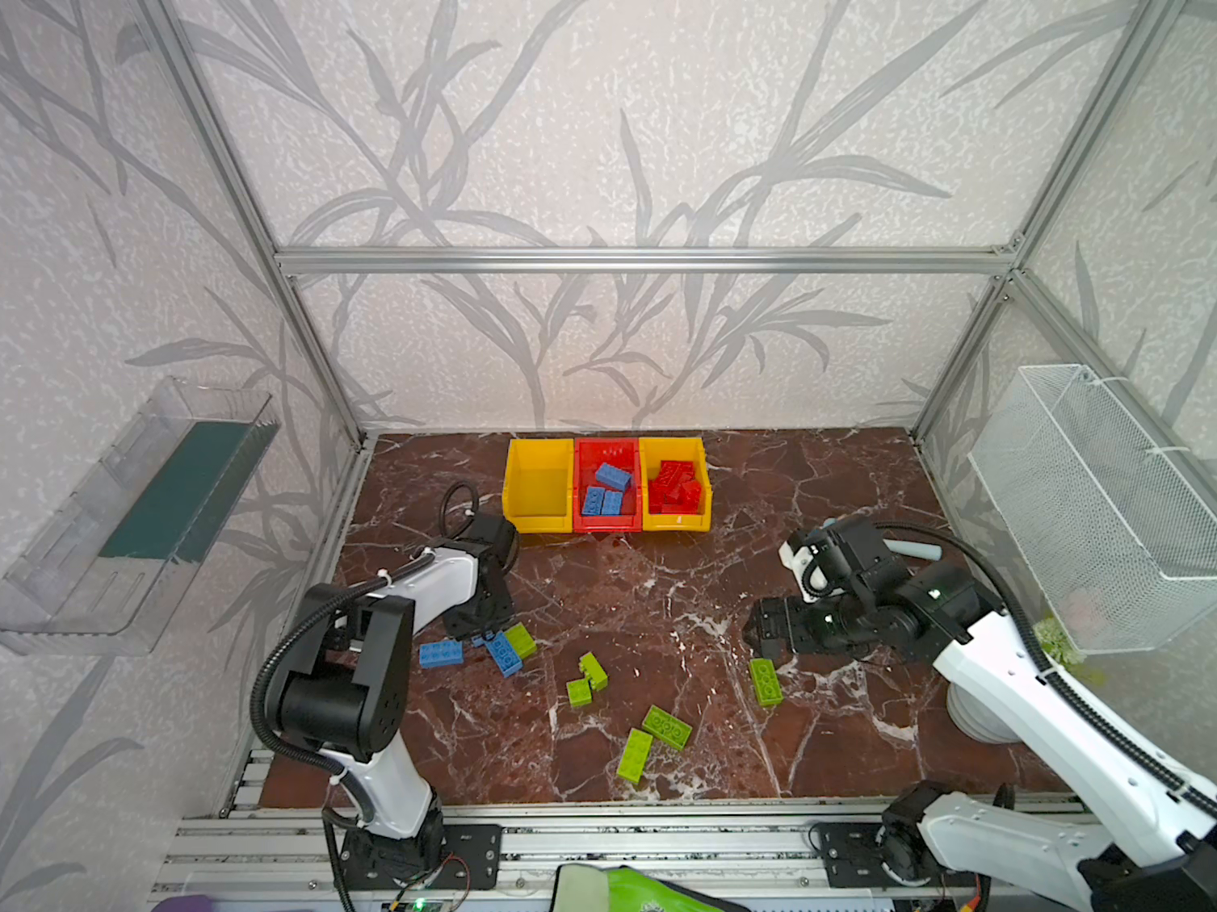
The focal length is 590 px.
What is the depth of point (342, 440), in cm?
123.7
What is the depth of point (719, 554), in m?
1.049
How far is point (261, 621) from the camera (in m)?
0.957
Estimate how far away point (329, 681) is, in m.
0.490
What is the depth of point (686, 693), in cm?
89.0
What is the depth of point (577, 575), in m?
1.020
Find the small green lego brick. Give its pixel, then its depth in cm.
(579, 692), 87.4 cm
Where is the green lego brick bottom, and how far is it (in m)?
(635, 752), 0.817 m
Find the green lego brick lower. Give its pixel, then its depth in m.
(659, 721), 0.841 m
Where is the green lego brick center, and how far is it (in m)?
(590, 667), 0.887 m
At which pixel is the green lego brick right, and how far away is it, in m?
(769, 689), 0.873 m
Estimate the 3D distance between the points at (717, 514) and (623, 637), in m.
0.305
